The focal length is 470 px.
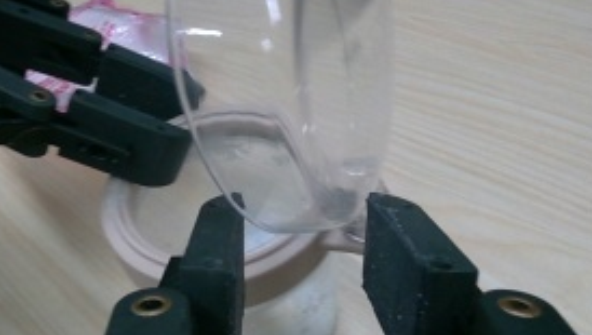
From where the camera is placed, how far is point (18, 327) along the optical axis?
0.218 m

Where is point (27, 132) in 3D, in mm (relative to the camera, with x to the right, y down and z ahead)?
(-83, -11, 141)

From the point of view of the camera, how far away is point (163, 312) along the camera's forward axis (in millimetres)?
64

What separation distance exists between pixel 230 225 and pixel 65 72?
0.128 meters

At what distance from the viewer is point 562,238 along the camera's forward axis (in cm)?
24.0

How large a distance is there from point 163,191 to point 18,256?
0.147m

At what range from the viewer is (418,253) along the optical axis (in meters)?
0.077

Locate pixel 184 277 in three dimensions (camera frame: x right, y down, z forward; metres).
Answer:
(-0.017, 0.017, 0.071)

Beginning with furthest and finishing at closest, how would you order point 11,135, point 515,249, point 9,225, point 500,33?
point 500,33, point 9,225, point 515,249, point 11,135

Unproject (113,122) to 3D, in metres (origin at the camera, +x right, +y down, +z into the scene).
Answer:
(-0.057, -0.014, 0.143)

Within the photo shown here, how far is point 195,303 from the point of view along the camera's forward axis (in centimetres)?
7.1

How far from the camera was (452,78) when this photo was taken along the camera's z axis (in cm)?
33.7

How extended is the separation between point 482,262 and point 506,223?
0.029 m

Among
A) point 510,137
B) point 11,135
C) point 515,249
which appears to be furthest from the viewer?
point 510,137

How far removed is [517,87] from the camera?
326 millimetres

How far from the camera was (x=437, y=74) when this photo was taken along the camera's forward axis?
34.1 centimetres

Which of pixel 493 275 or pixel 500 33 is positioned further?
pixel 500 33

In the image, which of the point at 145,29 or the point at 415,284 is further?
the point at 145,29

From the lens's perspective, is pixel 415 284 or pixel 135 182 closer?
pixel 415 284

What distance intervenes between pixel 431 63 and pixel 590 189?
13.9 cm

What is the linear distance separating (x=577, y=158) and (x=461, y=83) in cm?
9.0

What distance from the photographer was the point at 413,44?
0.370 metres

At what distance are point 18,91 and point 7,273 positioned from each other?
15.2 cm
